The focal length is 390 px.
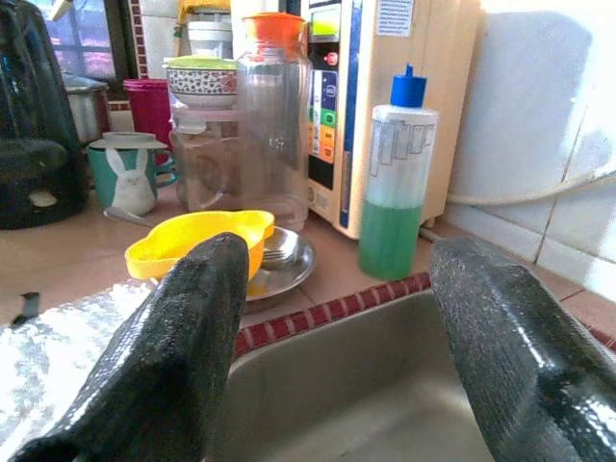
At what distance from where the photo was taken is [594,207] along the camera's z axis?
384 millimetres

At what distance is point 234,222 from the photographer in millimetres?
402

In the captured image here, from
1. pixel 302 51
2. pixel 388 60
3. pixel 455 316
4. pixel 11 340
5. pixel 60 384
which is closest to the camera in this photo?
pixel 455 316

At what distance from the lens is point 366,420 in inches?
16.37

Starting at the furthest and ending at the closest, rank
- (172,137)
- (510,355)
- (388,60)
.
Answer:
(172,137) > (388,60) > (510,355)

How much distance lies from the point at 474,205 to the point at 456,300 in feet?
1.50

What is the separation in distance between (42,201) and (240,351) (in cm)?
34.4

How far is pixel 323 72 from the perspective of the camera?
1.419 feet

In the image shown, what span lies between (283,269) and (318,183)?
0.14m

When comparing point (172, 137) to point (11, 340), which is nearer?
point (11, 340)

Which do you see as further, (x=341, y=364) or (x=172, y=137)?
(x=172, y=137)

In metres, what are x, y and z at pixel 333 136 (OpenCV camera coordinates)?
(0.028, -0.100, 0.436)

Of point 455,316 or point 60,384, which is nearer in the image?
point 455,316

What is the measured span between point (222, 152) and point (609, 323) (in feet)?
1.48

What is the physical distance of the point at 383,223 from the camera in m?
0.38

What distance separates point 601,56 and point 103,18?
0.87 m

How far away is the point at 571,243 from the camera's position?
1.340ft

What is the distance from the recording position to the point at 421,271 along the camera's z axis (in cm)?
42.3

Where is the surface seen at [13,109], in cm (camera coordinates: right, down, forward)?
(-31.6, -12.3, 41.0)

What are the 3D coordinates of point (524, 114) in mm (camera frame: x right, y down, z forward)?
(242, -124, 431)

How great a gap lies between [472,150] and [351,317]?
0.28 meters

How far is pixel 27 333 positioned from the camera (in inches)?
11.46

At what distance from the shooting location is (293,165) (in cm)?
48.6
